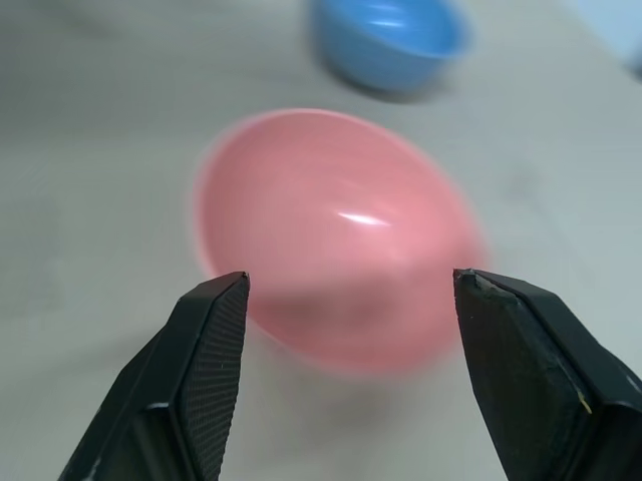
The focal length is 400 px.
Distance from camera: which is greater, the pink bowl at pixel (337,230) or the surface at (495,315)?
The pink bowl at pixel (337,230).

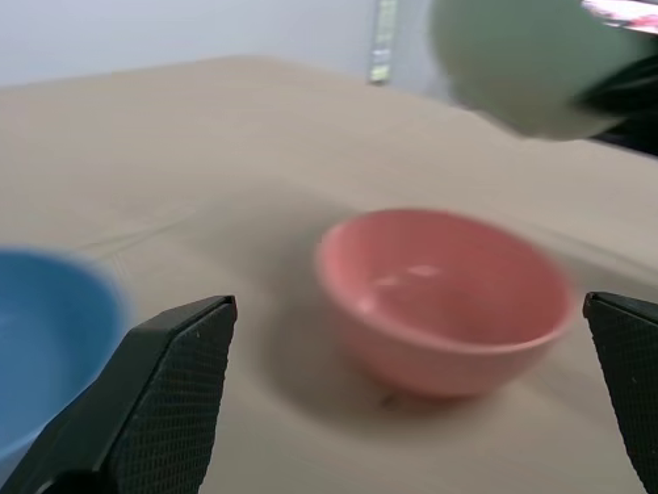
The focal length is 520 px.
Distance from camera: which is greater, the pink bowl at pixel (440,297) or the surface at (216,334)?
The pink bowl at pixel (440,297).

